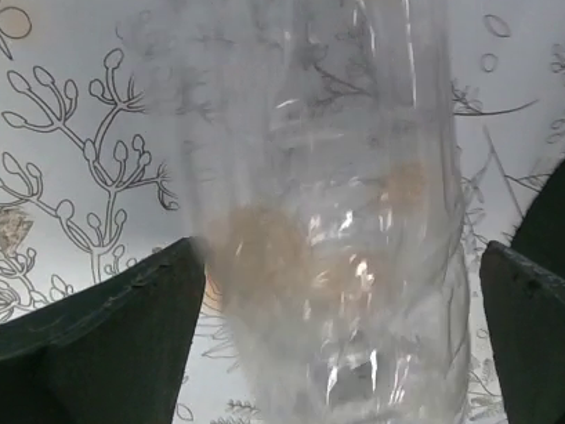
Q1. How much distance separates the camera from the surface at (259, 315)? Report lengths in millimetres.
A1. 183 mm.

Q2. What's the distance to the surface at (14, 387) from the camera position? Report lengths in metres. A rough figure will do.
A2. 0.07 m.

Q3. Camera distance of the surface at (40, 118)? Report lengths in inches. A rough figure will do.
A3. 5 in.

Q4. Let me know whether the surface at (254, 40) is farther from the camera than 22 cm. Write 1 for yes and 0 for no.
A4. 0

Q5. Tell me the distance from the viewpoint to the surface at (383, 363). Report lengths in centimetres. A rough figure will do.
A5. 20 cm.

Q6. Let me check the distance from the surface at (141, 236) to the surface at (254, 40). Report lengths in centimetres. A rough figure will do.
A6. 6 cm.

